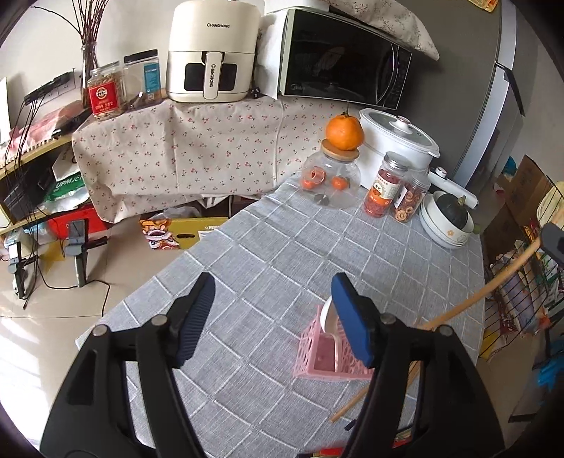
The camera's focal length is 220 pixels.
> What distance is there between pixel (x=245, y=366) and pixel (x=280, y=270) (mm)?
162 mm
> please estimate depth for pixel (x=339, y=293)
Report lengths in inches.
4.1 in
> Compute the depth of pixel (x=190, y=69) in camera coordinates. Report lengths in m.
0.392 m
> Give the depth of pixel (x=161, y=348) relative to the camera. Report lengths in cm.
5.8 cm
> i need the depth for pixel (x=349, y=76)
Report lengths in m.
0.481 m
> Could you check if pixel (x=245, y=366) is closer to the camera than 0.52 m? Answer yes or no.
yes
